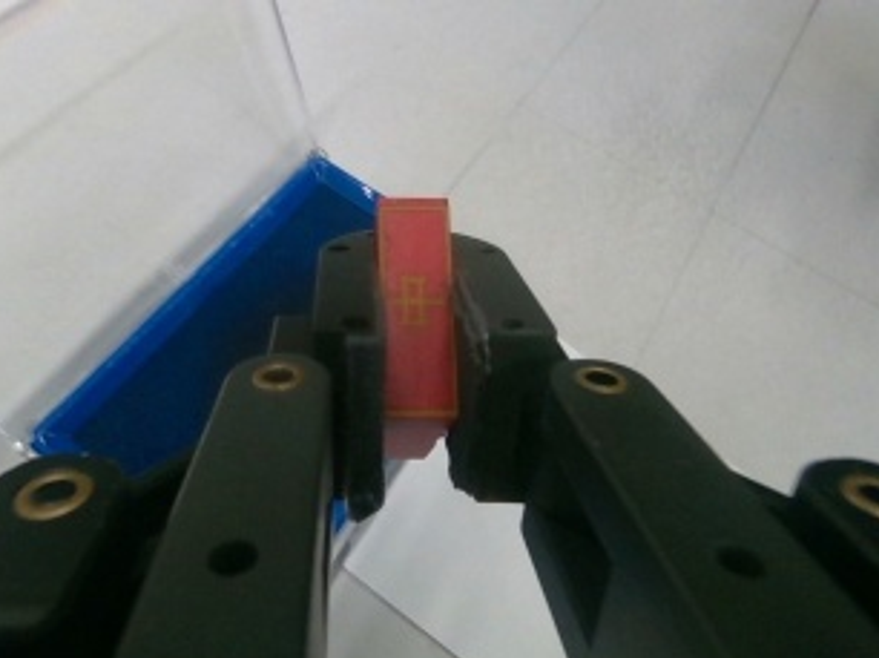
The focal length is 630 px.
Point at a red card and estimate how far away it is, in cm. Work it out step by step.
Location: (415, 219)
Opposite edges: (411, 198), (422, 419)
Apparent span = √((422 - 411)² + (419 - 198)²) = 221 px
True span ≈ 3.8 cm
Distance = focal length × true span / apparent span = 630 × 3.8 / 221 = 10.8 cm
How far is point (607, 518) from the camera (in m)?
0.06
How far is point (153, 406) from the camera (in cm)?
17.6
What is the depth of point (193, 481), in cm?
6.2
